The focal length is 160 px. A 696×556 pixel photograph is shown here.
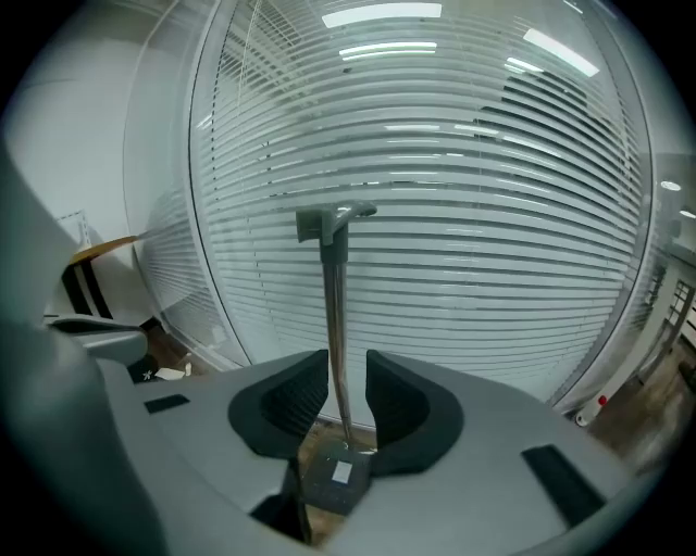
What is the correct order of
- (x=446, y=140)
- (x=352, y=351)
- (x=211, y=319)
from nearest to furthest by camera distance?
(x=446, y=140) → (x=352, y=351) → (x=211, y=319)

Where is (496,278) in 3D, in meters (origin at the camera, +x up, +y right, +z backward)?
(-0.006, 0.210, -0.189)

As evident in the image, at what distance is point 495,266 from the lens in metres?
0.184

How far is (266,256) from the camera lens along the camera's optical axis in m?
0.287

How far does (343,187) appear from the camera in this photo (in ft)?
0.678

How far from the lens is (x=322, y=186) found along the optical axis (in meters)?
0.214

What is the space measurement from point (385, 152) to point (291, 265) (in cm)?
22.3

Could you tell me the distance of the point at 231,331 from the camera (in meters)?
0.418

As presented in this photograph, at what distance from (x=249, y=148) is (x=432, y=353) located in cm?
48.7

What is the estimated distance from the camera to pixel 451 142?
0.149 metres

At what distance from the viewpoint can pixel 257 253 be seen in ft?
0.956

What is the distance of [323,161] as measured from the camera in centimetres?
20.0

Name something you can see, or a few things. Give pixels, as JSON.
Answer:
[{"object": "pan", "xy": [332, 481]}, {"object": "handle", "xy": [336, 316]}]

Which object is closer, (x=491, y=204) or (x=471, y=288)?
(x=491, y=204)

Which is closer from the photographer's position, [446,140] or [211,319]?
[446,140]

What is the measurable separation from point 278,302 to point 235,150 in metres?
0.311

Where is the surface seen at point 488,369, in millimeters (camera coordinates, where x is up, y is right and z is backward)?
(-192, 280, -242)

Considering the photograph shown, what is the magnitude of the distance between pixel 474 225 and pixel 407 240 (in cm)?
9.2
